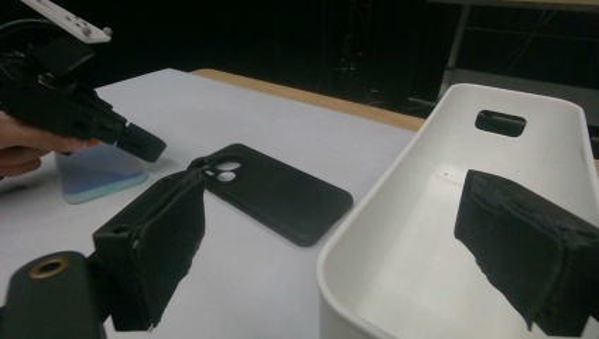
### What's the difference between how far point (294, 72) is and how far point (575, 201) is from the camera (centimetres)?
141.8 centimeters

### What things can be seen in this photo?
Phone cases, a white bin, a table, grippers and a hand

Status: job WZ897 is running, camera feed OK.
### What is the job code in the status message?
WZ897

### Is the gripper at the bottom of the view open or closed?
Open

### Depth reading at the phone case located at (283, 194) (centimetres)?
28.5 centimeters

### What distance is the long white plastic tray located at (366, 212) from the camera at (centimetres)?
14.6 centimeters

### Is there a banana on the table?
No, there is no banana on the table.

